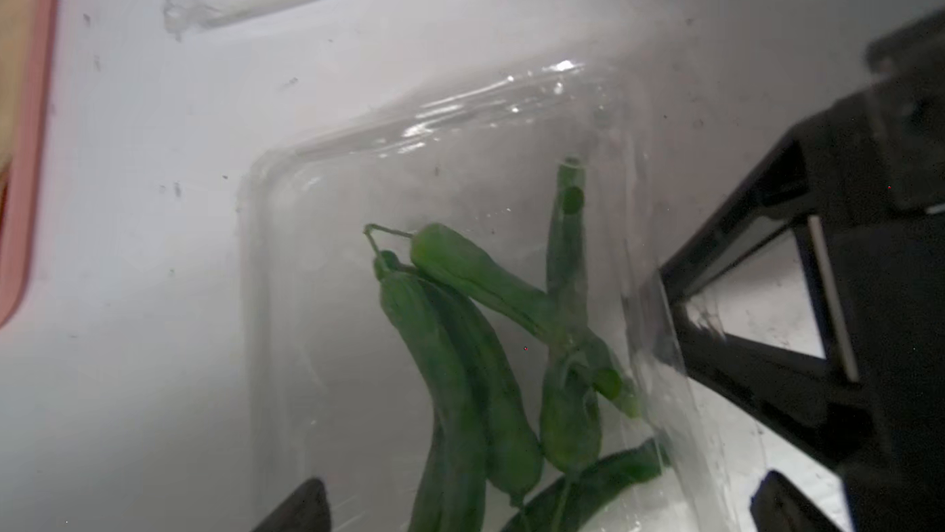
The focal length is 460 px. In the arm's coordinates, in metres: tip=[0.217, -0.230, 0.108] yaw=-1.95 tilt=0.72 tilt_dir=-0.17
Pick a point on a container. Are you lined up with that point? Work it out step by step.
Container: at (454, 158)
Going straight down, the gripper lands at: (561, 450)
Error right in the image ~ -0.056 m
Error up in the image ~ 0.117 m
Image right, in the arm's axes = (cos(yaw), sin(yaw)) = (cos(-1.95), sin(-1.95)) = (-0.370, -0.929)
Image up, in the arm's axes = (-sin(yaw), cos(yaw)) = (0.929, -0.370)
Move = error right * image right + error up * image up = -0.056 * (-0.370, -0.929) + 0.117 * (0.929, -0.370) = (0.129, 0.009) m
New position = tip + move = (0.217, -0.230) + (0.129, 0.009) = (0.346, -0.221) m
Distance to move = sqrt(0.129**2 + 0.009**2) = 0.129 m
Lined up (within 0.02 m)? 0.129 >= 0.02, so no
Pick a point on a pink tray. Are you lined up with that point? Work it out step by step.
Pink tray: at (25, 167)
Going straight down, the gripper lands at: (561, 450)
Error right in the image ~ -0.334 m
Error up in the image ~ 0.135 m
Image right, in the arm's axes = (cos(yaw), sin(yaw)) = (cos(-1.95), sin(-1.95)) = (-0.370, -0.929)
Image up, in the arm's axes = (-sin(yaw), cos(yaw)) = (0.929, -0.370)
Move = error right * image right + error up * image up = -0.334 * (-0.370, -0.929) + 0.135 * (0.929, -0.370) = (0.249, 0.260) m
New position = tip + move = (0.217, -0.230) + (0.249, 0.260) = (0.466, 0.030) m
Distance to move = sqrt(0.249**2 + 0.260**2) = 0.360 m
Lined up (within 0.02 m)? 0.360 >= 0.02, so no
